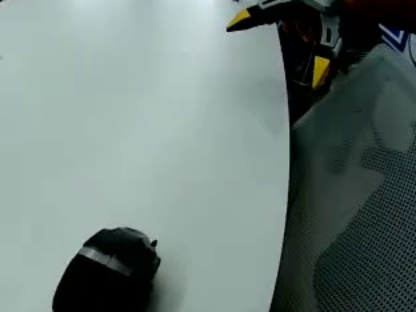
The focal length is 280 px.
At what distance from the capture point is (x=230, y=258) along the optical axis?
25.1cm

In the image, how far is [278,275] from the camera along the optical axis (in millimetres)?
256

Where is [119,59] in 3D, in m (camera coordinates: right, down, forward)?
(-0.152, -0.187, 0.494)

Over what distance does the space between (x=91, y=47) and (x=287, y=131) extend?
1.364ft

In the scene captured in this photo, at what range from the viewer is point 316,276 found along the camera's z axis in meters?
0.245

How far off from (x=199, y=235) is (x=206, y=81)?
28.2 centimetres

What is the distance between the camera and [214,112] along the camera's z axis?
402 millimetres

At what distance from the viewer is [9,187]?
0.853ft

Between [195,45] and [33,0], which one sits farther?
[33,0]

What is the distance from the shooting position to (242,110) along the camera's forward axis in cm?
41.9

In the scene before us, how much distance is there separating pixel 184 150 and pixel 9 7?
1.153 meters

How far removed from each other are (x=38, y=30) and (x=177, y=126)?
1.889 ft

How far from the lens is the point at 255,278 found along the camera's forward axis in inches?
9.52

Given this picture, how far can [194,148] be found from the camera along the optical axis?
34.3cm

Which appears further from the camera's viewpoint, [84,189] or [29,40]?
[29,40]

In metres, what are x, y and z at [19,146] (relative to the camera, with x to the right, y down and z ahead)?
(-0.239, -0.023, 0.307)

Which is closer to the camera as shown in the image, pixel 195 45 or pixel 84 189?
pixel 84 189

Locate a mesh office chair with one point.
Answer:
(395, 228)
